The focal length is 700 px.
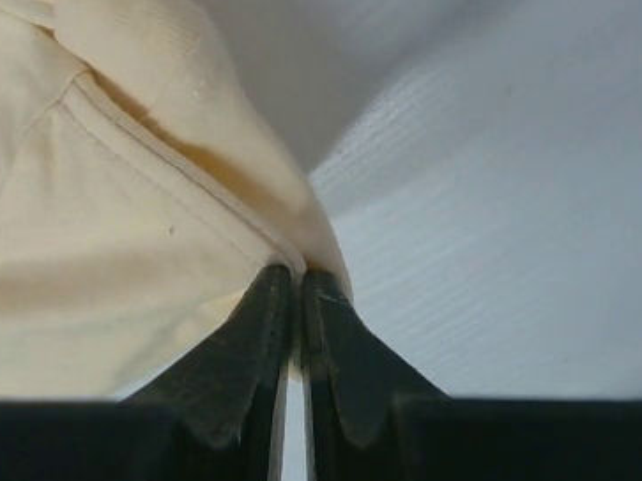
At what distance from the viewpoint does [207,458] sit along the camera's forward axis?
0.142ft

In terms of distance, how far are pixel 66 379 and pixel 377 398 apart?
0.567 feet

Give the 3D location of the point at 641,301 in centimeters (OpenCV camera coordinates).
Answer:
(9.7, 1.8, 21.3)

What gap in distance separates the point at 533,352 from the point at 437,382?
3.4cm

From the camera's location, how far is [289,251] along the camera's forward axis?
0.147m

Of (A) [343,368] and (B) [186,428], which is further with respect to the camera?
(A) [343,368]

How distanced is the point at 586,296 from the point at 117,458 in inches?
7.91

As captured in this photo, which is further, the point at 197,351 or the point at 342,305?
the point at 342,305

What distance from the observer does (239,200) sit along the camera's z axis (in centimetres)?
15.0

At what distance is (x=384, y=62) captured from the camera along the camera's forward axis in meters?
0.167

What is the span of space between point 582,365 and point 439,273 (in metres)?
0.064

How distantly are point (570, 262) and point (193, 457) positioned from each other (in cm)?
18.1

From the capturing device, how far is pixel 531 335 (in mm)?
225

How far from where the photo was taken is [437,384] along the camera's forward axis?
24.5 centimetres

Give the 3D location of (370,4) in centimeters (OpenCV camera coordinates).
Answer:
(1.1, -5.4, 15.7)

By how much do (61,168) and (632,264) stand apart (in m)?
0.159

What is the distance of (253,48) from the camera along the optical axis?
6.55 inches

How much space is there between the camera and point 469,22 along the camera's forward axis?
0.159m

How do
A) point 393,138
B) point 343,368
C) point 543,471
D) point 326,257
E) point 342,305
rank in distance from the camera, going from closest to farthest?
1. point 543,471
2. point 343,368
3. point 342,305
4. point 326,257
5. point 393,138

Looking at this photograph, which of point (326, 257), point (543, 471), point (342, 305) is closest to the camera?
point (543, 471)

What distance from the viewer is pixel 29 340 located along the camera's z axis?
209mm

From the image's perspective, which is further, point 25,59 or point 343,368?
point 25,59

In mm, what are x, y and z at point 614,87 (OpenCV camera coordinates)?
(71, -37, 167)
